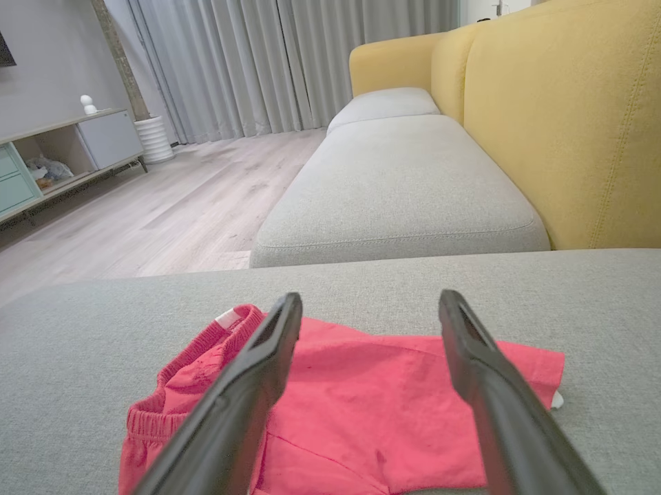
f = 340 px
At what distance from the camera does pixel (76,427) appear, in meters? About 0.286 meters
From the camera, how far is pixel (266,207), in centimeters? About 182.2 centimeters
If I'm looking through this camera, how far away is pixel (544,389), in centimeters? About 20.7 centimeters
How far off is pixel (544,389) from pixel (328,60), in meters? About 3.739 meters
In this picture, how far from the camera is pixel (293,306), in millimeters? About 102 millimeters
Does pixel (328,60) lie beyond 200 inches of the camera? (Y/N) N
